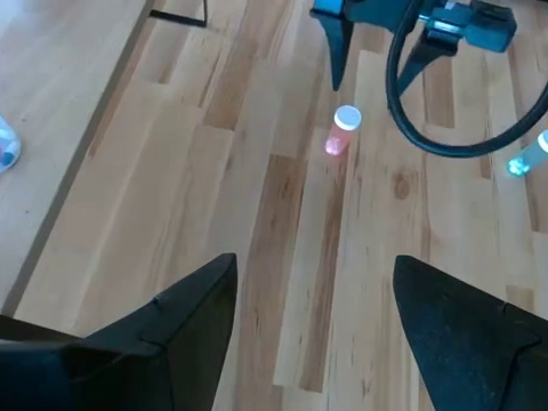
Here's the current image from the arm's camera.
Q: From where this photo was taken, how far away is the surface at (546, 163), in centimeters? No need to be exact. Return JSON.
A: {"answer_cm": 45}
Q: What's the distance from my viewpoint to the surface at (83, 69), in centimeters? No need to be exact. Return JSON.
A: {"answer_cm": 25}
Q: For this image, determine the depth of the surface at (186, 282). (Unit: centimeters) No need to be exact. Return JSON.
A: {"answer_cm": 8}
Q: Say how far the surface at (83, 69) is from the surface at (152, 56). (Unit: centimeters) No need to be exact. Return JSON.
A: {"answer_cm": 22}
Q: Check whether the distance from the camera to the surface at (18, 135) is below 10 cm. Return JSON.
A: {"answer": false}
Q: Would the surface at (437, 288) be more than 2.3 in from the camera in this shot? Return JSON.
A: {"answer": true}
